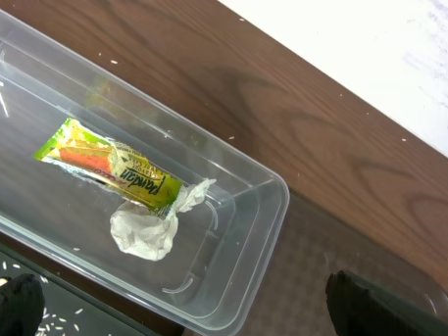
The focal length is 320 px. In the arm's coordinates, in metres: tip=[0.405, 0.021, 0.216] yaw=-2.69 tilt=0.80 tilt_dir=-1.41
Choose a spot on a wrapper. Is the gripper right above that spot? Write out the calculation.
Wrapper: pixel (112, 168)
Where the gripper would land: (115, 280)
Error right in the picture ≈ -0.011 m
Error up in the picture ≈ 0.099 m
Picture right, in the arm's axes = (cos(yaw), sin(yaw)) = (cos(-2.69), sin(-2.69)) = (-0.900, -0.436)
Picture up, in the arm's axes = (-sin(yaw), cos(yaw)) = (0.436, -0.900)
Move = error right × picture right + error up × picture up = -0.011 × (-0.900, -0.436) + 0.099 × (0.436, -0.900) = (0.053, -0.084) m
New position = tip + move = (0.405, 0.021) + (0.053, -0.084) = (0.458, -0.063) m
Length of the move = √(0.053² + (-0.084)²) = 0.099 m
Lined up (within 0.02 m)? 0.099 ≥ 0.02, so no
